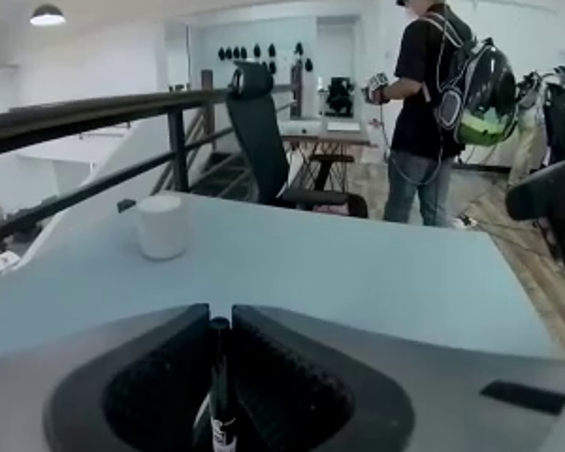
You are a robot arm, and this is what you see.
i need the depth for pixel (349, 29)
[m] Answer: 4.92
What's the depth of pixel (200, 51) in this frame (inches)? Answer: 211
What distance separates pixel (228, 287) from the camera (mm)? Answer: 436
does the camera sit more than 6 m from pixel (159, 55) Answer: No.
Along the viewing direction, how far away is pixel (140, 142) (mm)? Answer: 2770
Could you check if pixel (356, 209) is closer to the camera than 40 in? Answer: No.
